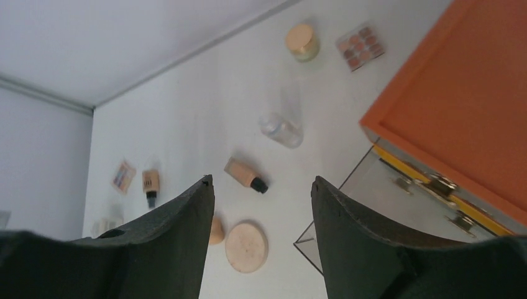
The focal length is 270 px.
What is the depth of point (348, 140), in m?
0.46
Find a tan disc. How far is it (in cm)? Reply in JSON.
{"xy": [246, 244], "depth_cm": 49.8}
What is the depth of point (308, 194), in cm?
47.2
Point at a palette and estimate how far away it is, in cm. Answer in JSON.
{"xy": [359, 45], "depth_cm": 48.4}
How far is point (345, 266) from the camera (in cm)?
8.9
